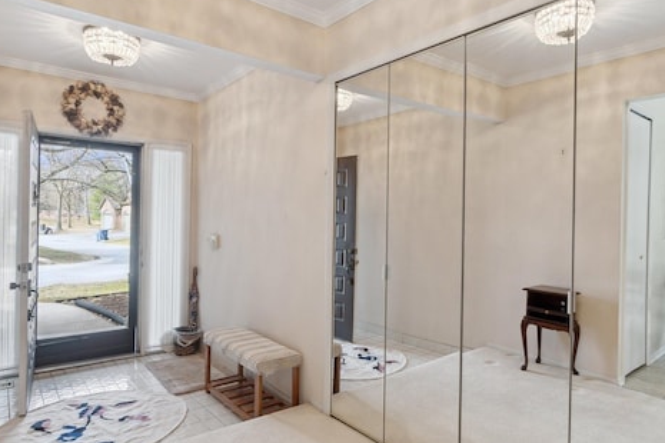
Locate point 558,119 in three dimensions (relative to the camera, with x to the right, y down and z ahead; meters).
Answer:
(1.00, -0.45, 1.90)

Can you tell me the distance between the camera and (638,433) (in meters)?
1.71

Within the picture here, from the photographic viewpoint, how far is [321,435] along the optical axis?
2798mm

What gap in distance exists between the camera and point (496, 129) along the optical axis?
7.06 ft

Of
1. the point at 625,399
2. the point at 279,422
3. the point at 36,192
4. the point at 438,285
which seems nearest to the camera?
the point at 625,399

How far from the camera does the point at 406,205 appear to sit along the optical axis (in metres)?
2.62

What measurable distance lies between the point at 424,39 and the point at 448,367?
6.05ft

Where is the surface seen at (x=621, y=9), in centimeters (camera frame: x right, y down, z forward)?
(114, -84, 169)

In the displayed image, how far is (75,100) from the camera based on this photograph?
4156mm

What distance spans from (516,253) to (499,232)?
131 mm

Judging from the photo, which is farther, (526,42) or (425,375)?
(425,375)

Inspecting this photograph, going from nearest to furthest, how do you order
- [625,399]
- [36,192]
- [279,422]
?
1. [625,399]
2. [279,422]
3. [36,192]

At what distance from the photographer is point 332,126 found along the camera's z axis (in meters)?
3.03

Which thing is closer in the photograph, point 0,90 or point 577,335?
point 577,335

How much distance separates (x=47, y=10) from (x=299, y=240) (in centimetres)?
208

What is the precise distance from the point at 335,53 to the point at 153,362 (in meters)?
3.54

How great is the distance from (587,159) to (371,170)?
1.31 m

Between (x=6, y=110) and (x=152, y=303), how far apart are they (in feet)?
7.64

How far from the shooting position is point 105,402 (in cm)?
343

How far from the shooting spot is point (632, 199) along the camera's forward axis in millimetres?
1756

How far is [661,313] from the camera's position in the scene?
1692 mm

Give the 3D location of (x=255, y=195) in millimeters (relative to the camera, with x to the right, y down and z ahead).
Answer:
(-710, -244, 3888)
